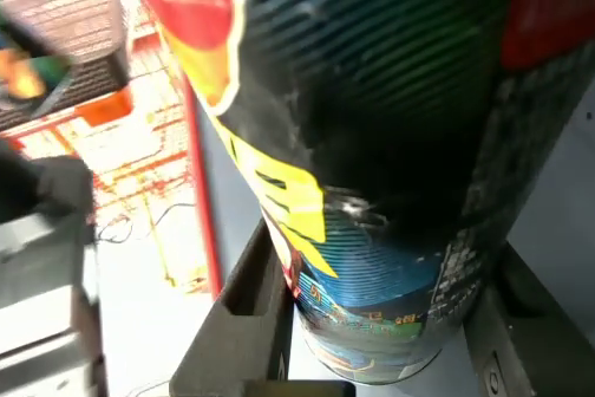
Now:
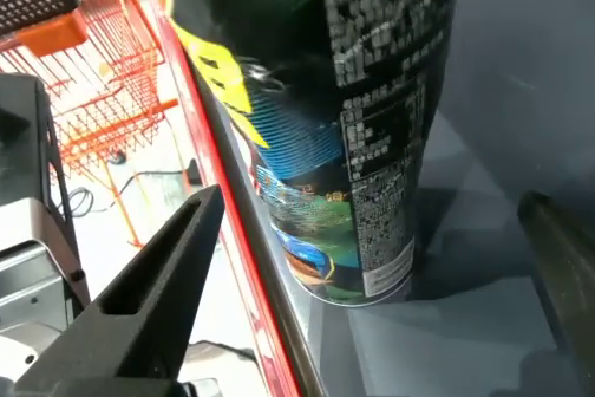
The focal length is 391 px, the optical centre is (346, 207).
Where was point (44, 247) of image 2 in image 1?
[77, 334]
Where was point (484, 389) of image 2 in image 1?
out of view
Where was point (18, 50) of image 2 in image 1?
[75, 121]
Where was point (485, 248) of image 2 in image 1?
out of view
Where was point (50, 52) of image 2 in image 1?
[103, 122]
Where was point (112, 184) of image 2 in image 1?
[150, 215]
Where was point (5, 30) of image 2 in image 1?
[66, 105]
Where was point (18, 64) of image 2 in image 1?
[74, 132]
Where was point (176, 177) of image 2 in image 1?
hidden
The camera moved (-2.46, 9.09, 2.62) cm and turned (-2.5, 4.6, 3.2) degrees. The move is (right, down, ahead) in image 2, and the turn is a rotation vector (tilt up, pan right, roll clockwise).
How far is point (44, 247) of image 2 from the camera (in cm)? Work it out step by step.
Match in image 1: (77, 334)
Lens distortion: small
With the camera's turn undone = (77, 334) rotated by (2.5, -4.6, -3.2) degrees = (40, 339)
Parallax in y = 339 − 247 = 92 px
Pixels from centre = 339 − 207 = 132 px
Depth = (focal length × move down − pixels from centre × move ahead) ÷ parallax = (391 × 9.09 − 132 × 2.62) ÷ 92 = (3554.19 − 345.84) ÷ 92 = 3208.35 ÷ 92 = 34.9 cm
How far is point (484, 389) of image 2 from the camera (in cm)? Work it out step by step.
Match in image 1: out of view, so can't triangulate
Depth by eye ≈ 15.6 cm
